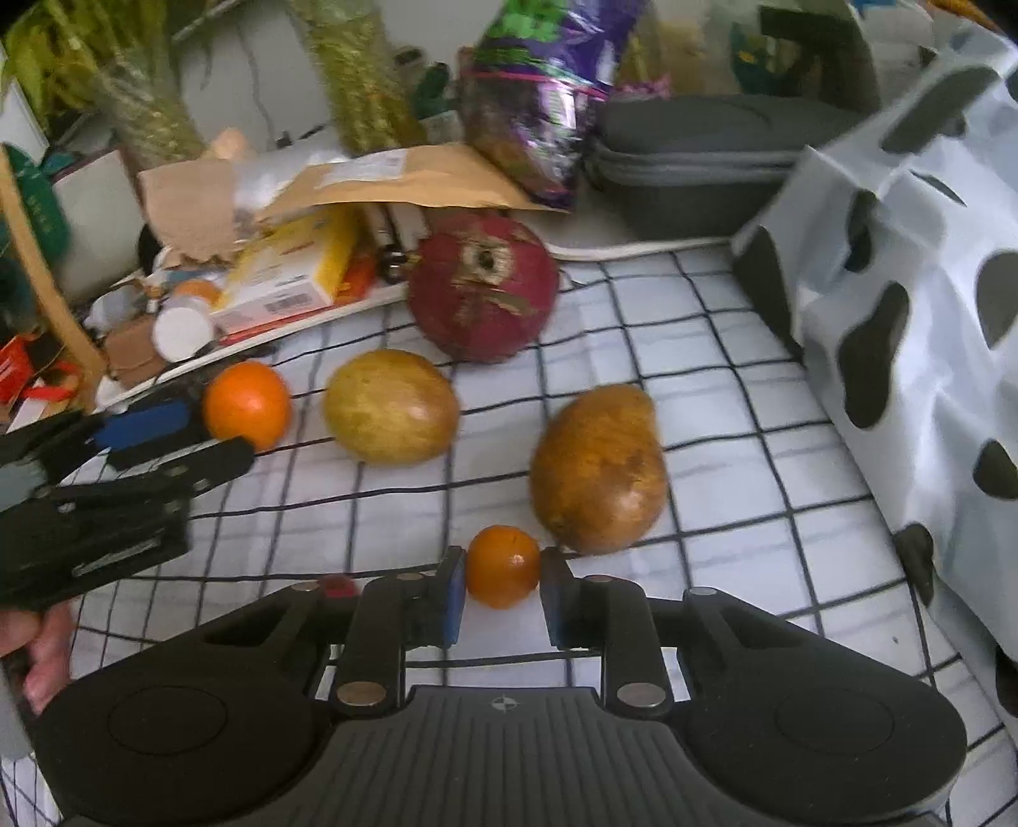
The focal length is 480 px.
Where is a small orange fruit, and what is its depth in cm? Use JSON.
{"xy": [502, 563], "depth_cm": 13.5}
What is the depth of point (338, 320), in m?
0.308
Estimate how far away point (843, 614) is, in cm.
13.2
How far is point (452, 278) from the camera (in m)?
0.200
